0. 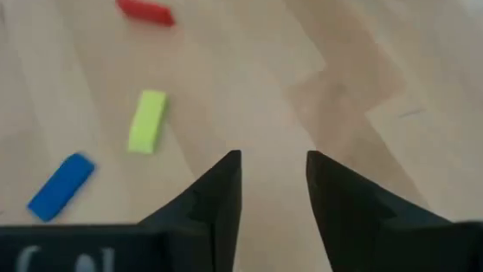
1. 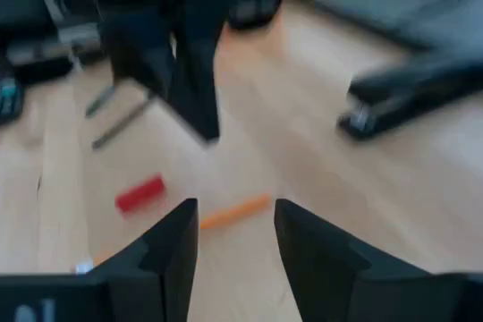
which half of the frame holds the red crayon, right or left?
Left
